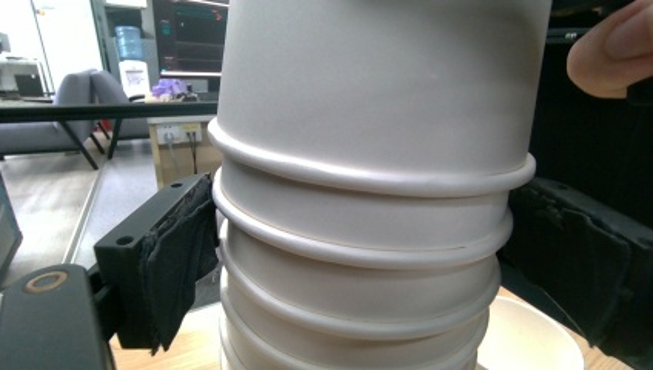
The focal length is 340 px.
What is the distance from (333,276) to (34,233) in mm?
2380

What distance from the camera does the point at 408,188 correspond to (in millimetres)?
53

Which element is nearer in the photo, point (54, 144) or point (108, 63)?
point (54, 144)

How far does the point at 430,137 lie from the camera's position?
0.172 feet

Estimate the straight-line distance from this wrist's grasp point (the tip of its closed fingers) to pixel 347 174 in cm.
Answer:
6.0

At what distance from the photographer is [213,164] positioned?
147.3 cm

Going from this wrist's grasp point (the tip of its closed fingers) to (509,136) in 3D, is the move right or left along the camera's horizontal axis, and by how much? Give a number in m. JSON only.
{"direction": "right", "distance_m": 0.022}

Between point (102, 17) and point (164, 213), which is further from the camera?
point (102, 17)

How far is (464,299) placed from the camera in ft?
0.22

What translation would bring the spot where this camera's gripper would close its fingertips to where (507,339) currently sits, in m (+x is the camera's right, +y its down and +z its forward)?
(0.144, 0.130, 0.171)

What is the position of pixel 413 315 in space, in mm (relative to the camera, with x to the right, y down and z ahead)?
(16, 24, 62)

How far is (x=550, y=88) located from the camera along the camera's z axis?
1.03m

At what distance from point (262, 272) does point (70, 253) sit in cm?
205.5

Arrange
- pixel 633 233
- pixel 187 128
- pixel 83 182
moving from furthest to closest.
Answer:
pixel 83 182, pixel 187 128, pixel 633 233

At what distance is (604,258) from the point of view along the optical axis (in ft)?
0.22

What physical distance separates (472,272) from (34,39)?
4.81 meters

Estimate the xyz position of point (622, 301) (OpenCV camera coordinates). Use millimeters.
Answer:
(58, 23, 65)

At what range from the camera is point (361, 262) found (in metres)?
0.06

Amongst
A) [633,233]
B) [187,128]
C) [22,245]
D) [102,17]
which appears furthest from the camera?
[102,17]

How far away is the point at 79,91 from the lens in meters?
2.64

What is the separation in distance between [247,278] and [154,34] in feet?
5.65

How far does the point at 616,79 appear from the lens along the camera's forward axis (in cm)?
8.6

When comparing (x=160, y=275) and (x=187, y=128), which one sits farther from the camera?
(x=187, y=128)

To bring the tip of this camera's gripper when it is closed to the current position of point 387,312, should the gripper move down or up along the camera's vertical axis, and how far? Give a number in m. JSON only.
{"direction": "down", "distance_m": 0.021}

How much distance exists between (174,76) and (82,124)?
188.7 centimetres

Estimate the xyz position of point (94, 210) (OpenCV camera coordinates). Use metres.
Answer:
(-1.467, 0.160, 2.103)
